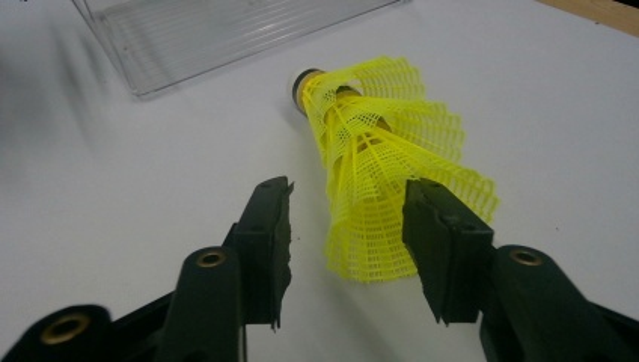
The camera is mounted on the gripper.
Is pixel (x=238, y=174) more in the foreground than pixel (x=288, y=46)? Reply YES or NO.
YES
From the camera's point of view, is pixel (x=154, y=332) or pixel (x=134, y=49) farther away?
Pixel (x=134, y=49), by depth.
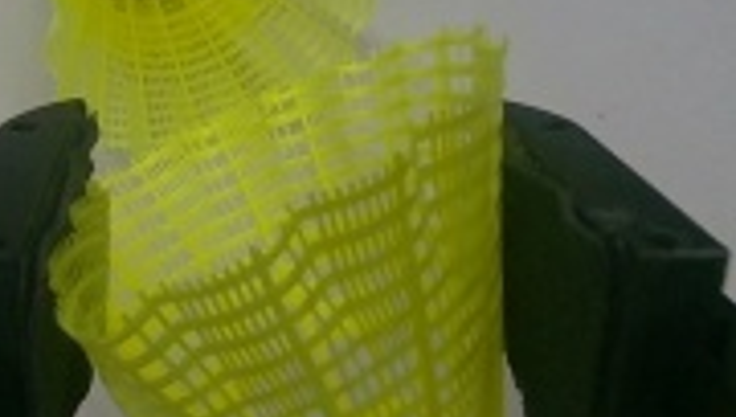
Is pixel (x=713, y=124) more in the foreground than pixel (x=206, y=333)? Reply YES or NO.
NO
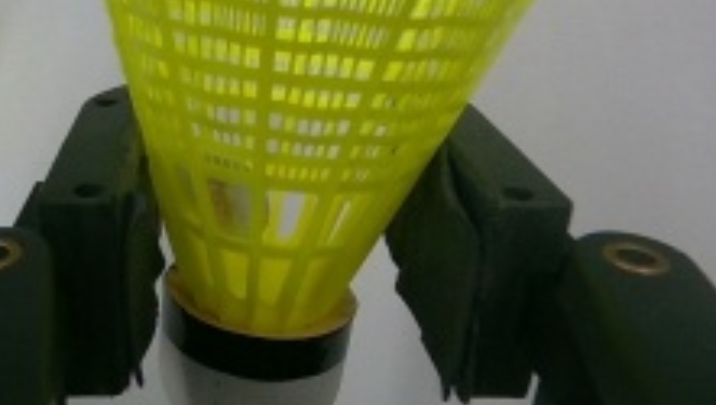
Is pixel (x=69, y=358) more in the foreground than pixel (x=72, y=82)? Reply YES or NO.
YES
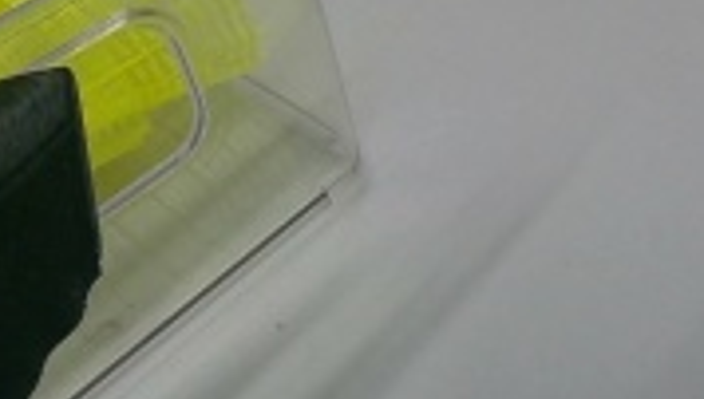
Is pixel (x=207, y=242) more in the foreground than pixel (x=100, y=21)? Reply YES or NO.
NO
